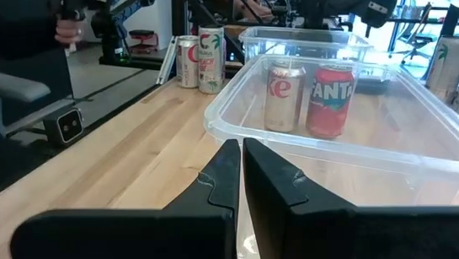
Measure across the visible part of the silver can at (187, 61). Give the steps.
Physical span ≈ 12.4 cm
Opposite edges: (187, 35), (187, 87)
Span in the image = 87 - 35 = 52 px
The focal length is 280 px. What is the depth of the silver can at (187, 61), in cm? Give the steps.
Depth = focal length × physical span / span in the image = 280 × 12.4 / 52 = 66.8 cm
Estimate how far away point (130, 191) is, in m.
0.339
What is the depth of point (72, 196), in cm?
32.6
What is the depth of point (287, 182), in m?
0.071
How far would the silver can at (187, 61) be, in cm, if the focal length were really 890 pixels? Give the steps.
Depth = focal length × physical span / span in the image = 890 × 12.4 / 52 = 212.2 cm
